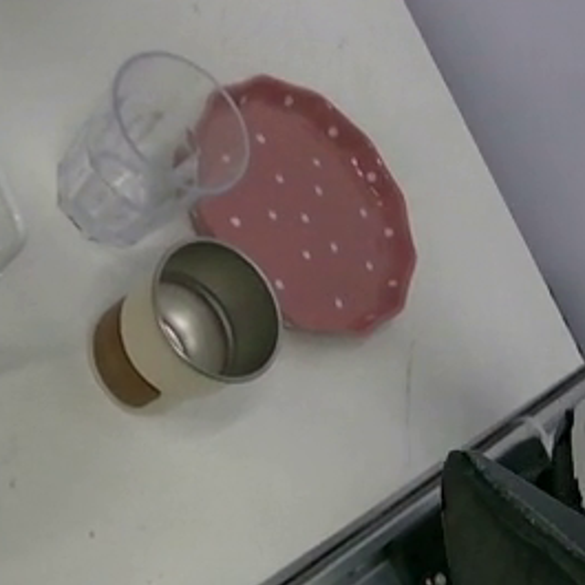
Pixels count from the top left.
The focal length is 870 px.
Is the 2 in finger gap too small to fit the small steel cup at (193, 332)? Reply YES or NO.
YES.
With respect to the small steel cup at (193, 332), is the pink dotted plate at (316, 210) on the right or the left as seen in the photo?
right
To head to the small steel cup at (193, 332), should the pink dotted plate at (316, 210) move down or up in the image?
down
